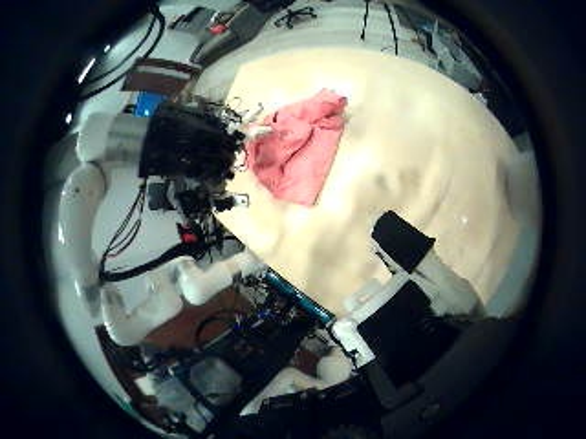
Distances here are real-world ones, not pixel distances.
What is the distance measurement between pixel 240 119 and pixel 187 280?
43.1 cm

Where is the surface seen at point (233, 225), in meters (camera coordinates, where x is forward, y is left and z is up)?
(0.562, 0.232, -0.044)

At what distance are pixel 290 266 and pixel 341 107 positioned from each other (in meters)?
0.444

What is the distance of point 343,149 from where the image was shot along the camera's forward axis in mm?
288

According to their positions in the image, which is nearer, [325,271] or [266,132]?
[266,132]

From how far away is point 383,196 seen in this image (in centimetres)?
25.8

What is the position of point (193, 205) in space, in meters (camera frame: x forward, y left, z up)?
(0.216, 0.169, 0.017)

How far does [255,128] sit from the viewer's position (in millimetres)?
211

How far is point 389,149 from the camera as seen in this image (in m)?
0.233

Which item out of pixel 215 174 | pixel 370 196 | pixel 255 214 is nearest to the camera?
pixel 215 174

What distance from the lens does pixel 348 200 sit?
30.2cm

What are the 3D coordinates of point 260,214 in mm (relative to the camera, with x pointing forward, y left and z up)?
(461, 92, 2)

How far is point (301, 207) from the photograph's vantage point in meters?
0.374

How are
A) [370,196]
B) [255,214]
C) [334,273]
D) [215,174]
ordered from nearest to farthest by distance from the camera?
[215,174] < [370,196] < [334,273] < [255,214]

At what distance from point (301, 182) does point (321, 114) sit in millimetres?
164

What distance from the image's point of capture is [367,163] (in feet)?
0.872

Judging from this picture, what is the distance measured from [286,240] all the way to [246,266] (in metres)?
0.193

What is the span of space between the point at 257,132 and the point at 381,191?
0.274 m

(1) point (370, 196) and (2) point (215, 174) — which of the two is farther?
(1) point (370, 196)

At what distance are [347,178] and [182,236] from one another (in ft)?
5.157

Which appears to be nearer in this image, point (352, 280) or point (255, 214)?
point (352, 280)

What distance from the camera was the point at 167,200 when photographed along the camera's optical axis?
162.0 centimetres

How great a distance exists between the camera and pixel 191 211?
21.5cm
